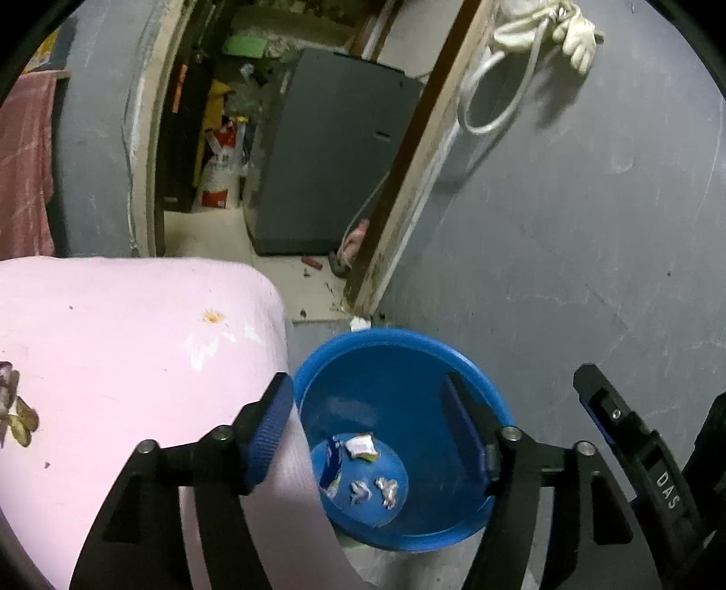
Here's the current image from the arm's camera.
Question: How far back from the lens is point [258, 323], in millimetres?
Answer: Approximately 187 millimetres

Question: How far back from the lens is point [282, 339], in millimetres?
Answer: Approximately 210 millimetres

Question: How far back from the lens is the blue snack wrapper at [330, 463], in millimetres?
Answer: Approximately 432 millimetres

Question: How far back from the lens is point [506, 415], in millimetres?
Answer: Approximately 296 millimetres

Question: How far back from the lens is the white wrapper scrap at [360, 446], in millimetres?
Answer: Approximately 457 millimetres

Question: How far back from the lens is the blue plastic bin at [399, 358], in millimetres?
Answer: Approximately 367 millimetres

